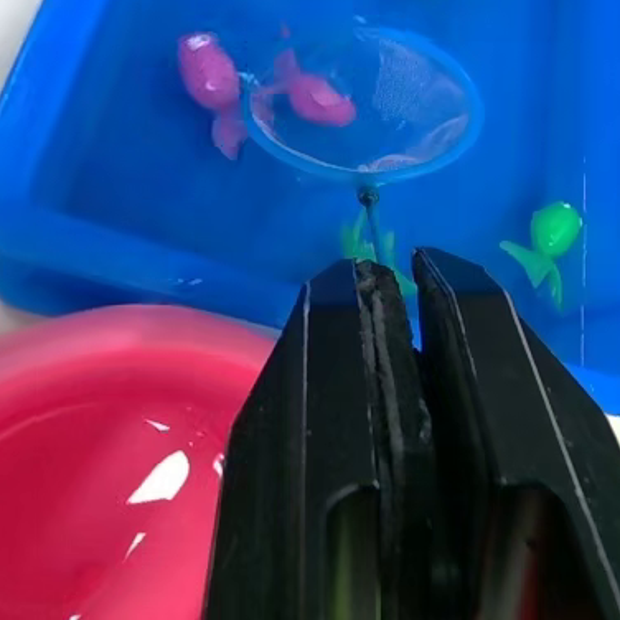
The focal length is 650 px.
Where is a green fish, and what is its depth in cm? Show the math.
Pixel: (556, 225)
Edge pixels: (529, 276), (581, 229)
Span in pixels = sqrt((581 - 529)^2 + (276 - 229)^2) = 70 px
Actual span ≈ 2.5 cm
Distance = focal length * actual span / span in pixels = 650 * 2.5 / 70 = 23.2 cm
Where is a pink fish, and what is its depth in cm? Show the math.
Pixel: (208, 70)
Edge pixels: (195, 34), (220, 109)
Span in pixels = sqrt((220 - 195)^2 + (109 - 34)^2) = 79 px
Actual span ≈ 2.5 cm
Distance = focal length * actual span / span in pixels = 650 * 2.5 / 79 = 20.6 cm
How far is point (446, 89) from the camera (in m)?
0.195
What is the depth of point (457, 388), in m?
0.064
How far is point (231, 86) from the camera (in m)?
0.192
